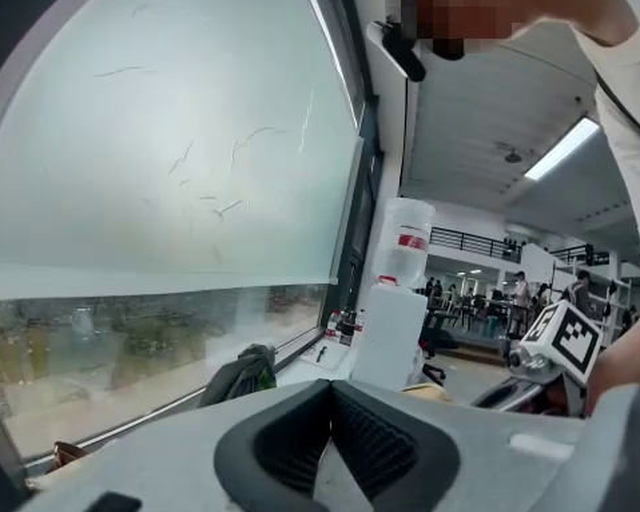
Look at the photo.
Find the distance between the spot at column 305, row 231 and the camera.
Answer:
103.5 cm
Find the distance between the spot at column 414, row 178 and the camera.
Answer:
340.1 cm
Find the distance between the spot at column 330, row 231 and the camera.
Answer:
141.0 cm
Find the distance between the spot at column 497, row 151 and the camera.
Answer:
199.8 cm
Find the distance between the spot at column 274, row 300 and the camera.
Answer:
101.9 cm
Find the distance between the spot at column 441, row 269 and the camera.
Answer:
683.6 cm
